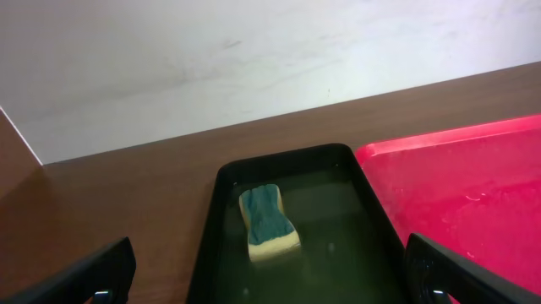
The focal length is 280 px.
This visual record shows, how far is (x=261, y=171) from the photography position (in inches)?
15.90

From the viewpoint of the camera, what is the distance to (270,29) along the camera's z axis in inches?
21.10

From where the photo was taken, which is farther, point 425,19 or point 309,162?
point 425,19

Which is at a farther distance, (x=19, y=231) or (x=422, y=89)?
(x=422, y=89)

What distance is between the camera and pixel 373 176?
0.37m

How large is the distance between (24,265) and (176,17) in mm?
462

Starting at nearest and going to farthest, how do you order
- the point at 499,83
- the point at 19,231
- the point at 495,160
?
1. the point at 495,160
2. the point at 19,231
3. the point at 499,83

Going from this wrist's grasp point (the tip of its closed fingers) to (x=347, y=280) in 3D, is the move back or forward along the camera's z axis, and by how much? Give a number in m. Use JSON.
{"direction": "forward", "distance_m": 0.158}

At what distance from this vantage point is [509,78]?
545 millimetres

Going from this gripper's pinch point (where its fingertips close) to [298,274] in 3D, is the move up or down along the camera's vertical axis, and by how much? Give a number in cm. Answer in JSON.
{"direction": "down", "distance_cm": 8.6}

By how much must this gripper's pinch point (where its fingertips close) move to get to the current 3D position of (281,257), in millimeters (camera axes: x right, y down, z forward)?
(11, 78, 194)

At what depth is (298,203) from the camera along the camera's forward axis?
35.5 centimetres

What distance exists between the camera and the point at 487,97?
497 mm

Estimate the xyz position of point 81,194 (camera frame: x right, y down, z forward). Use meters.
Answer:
(-0.348, 0.077, 0.496)

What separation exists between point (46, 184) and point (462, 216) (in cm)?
72.4

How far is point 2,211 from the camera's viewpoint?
1.653ft

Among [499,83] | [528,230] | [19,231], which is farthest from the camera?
[499,83]

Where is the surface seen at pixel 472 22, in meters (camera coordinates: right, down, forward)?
(0.404, -0.263, 0.547)

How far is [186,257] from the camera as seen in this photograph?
31.8cm

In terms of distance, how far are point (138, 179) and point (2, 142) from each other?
35.9cm

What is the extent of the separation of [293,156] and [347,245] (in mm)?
150

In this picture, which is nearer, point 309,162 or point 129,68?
point 309,162

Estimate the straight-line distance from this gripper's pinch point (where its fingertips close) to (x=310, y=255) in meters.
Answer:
0.21

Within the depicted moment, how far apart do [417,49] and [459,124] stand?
213 millimetres

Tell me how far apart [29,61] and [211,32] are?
1.241 ft

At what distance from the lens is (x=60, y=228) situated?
42.0cm

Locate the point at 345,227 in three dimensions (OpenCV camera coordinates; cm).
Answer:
(8.1, 8.4, 30.6)
